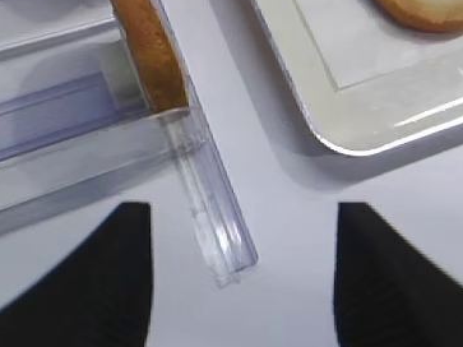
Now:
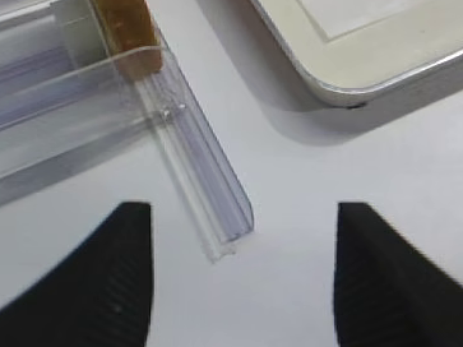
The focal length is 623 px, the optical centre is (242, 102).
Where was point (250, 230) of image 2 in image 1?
[254, 263]
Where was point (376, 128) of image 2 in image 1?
[371, 178]
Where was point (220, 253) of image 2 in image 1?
[226, 281]
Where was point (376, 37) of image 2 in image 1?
[382, 90]
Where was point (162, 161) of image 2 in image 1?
[183, 191]
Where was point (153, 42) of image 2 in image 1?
[185, 103]
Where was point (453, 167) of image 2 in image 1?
[432, 222]
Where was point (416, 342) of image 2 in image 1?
on the gripper
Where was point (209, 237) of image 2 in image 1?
[219, 266]
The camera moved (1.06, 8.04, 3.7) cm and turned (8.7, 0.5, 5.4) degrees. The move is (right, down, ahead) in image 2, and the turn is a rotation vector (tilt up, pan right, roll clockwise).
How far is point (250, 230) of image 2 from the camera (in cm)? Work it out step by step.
Match in image 1: (254, 263)
Lens distortion: small
With the camera's turn undone = (254, 263) rotated by (-8.7, -0.5, -5.4) degrees = (270, 367)
Parallax in y = 367 - 230 = 137 px
Pixels from centre = 367 - 102 = 265 px
Depth = (focal length * move down - pixels from centre * move ahead) / parallax = (623 * 8.04 - 265 * 3.7) / 137 = (5008.92 - 980.5) / 137 = 4028.42 / 137 = 29.4 cm
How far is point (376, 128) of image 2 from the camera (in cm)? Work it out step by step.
Match in image 1: (371, 178)
Lens distortion: small
With the camera's turn undone = (371, 178) rotated by (-8.7, -0.5, -5.4) degrees = (380, 263)
Parallax in y = 263 - 128 = 135 px
Pixels from centre = 263 - 102 = 161 px
Depth = (focal length * move down - pixels from centre * move ahead) / parallax = (623 * 8.04 - 161 * 3.7) / 135 = (5008.92 - 595.7) / 135 = 4413.22 / 135 = 32.7 cm
